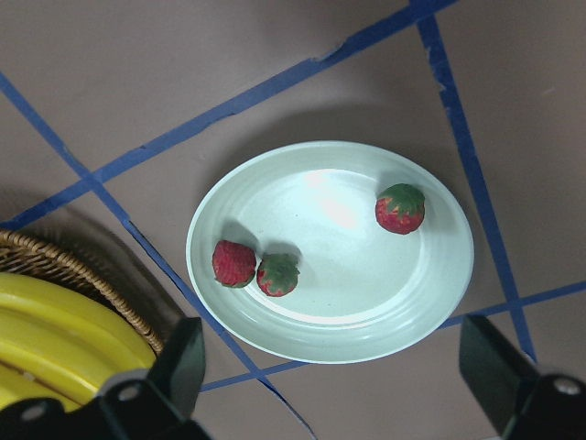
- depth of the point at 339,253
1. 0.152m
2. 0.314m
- 2
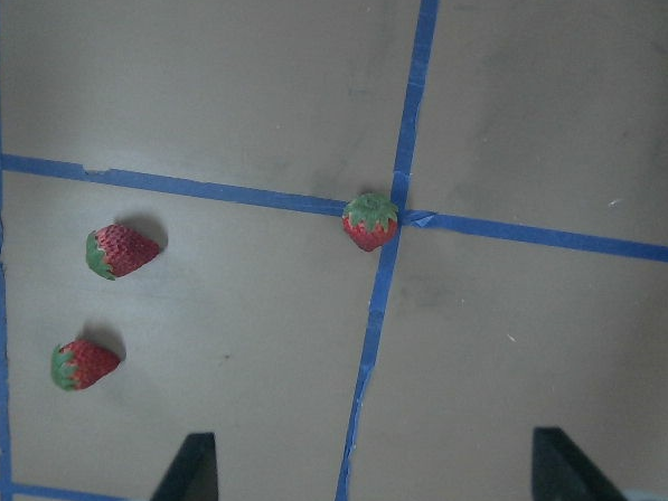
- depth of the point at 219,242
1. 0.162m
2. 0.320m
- 2
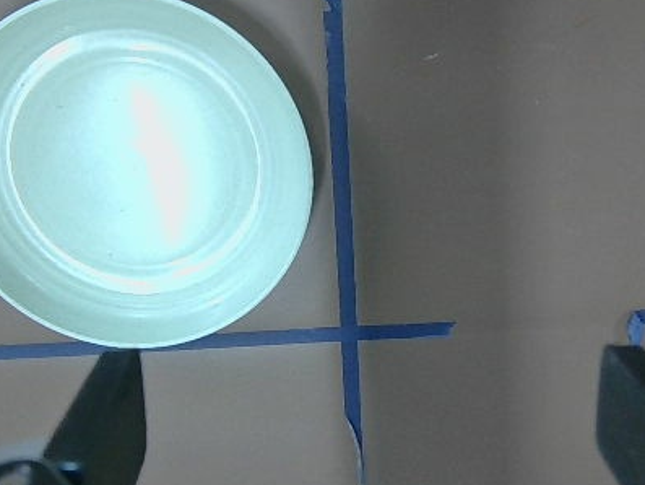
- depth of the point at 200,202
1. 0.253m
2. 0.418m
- 2
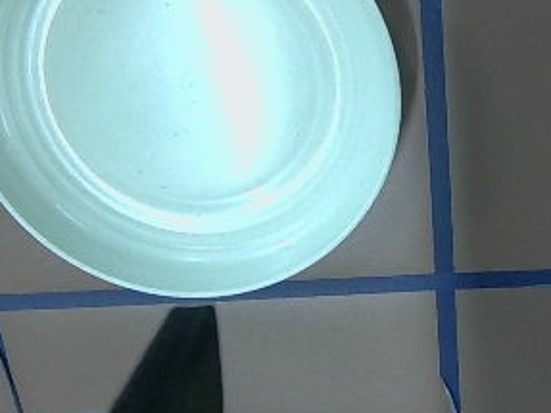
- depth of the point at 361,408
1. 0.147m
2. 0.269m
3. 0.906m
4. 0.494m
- 4
